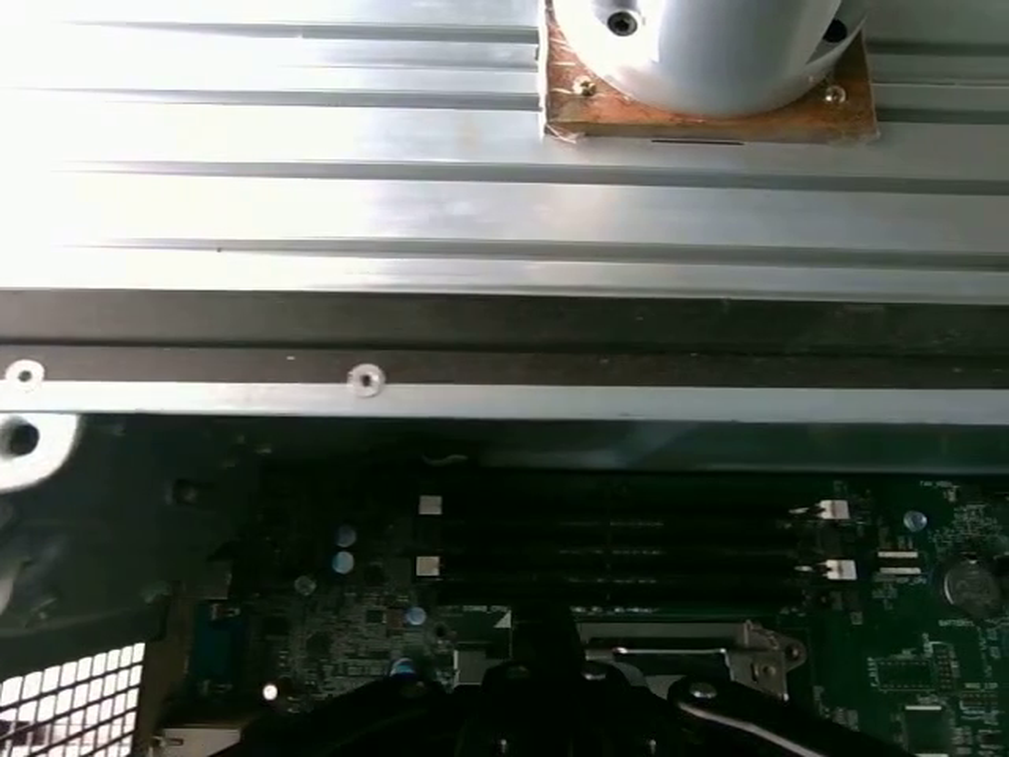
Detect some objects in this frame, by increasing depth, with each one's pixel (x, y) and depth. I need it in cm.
1. green circuit board: [907, 645], 22.4 cm
2. silver metal cylinder: [700, 57], 26.6 cm

